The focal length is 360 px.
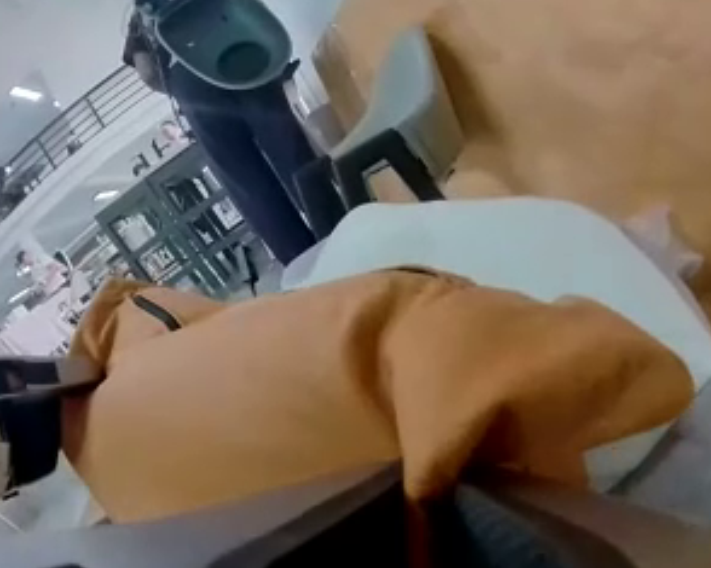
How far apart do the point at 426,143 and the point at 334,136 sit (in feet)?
3.750

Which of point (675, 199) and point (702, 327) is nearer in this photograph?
point (702, 327)

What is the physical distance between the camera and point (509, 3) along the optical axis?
452mm

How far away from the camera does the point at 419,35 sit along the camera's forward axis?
60.2 cm

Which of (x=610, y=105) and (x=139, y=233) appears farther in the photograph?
(x=139, y=233)

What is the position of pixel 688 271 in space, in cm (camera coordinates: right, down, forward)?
(43.3, -1.6, 36.0)

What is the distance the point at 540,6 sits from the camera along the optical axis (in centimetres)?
40.5

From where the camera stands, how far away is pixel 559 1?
1.222 ft

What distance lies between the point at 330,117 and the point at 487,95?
1.064m

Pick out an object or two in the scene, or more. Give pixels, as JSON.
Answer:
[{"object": "pillow", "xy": [349, 378]}]

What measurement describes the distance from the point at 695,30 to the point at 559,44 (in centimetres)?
20.7

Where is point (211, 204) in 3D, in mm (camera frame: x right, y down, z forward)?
(-848, -461, 2101)

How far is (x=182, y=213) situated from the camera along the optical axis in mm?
2053

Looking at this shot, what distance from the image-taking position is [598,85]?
1.319 feet

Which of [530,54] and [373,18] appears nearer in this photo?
[530,54]

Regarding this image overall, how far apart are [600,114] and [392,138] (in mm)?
315

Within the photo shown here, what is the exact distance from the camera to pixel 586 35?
37.0 cm

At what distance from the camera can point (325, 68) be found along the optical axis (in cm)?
136.6
